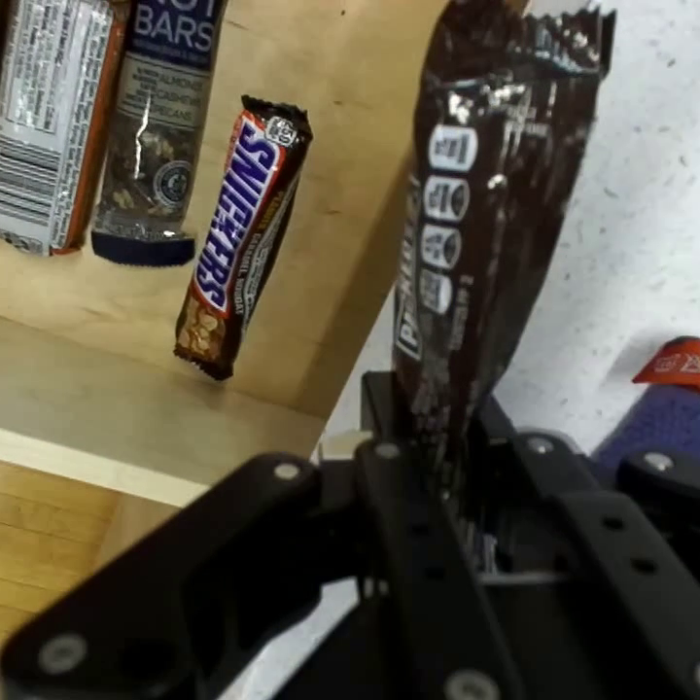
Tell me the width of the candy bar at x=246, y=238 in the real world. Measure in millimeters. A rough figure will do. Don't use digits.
Thirty-two millimetres
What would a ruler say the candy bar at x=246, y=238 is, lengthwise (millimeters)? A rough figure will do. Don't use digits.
One hundred twenty-three millimetres
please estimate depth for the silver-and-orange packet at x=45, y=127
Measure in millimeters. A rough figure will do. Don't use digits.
Two hundred seventy-six millimetres
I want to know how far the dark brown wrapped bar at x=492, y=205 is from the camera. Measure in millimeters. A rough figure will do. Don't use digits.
One hundred thirteen millimetres
